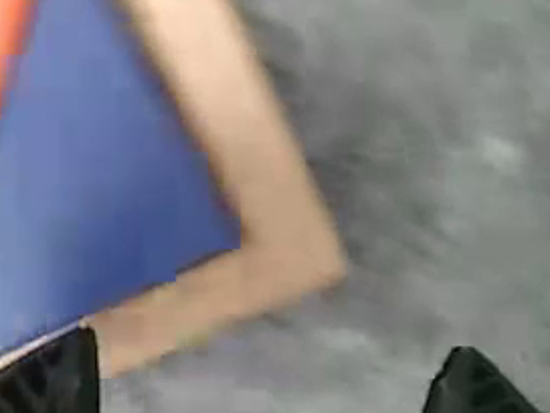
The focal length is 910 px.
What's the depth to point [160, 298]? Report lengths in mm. approximately 127mm
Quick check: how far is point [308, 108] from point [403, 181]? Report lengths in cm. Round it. approximately 2cm
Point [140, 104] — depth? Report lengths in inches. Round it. approximately 5in
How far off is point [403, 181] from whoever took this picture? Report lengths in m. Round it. approximately 0.13m
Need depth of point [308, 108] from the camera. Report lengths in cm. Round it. approximately 13cm
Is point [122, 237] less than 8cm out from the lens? nope
